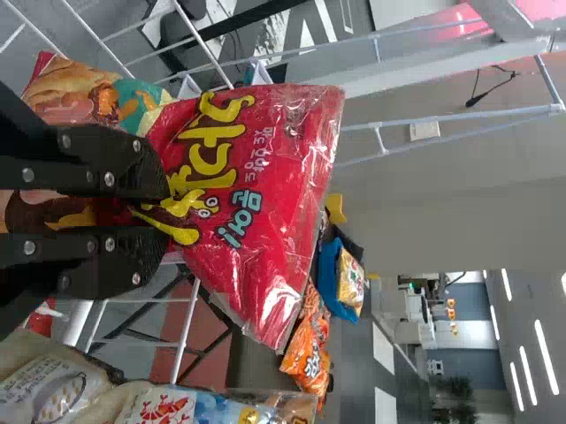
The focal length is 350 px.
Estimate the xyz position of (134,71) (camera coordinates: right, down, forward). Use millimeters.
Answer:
(-695, -637, 1582)

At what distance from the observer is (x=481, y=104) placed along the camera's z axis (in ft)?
4.607

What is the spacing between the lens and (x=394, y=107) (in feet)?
5.246

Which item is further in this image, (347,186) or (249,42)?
(249,42)

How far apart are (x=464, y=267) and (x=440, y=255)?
14.5cm

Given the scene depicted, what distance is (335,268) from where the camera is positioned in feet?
3.986

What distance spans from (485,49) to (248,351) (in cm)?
71.5

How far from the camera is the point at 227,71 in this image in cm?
233.2

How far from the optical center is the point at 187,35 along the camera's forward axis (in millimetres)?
1904

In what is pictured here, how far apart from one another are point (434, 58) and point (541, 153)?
1.260 metres

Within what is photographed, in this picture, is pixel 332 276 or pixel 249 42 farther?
pixel 249 42

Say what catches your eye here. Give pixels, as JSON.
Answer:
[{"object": "red snack bag", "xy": [257, 185]}]

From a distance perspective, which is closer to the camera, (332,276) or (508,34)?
(508,34)

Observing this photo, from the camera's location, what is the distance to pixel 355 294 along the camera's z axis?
3.937 feet

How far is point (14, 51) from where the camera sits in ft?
3.660

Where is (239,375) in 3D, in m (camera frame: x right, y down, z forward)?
(-0.099, 0.347, 0.723)

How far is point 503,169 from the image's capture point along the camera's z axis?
1253mm

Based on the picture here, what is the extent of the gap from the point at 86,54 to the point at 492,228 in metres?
1.774
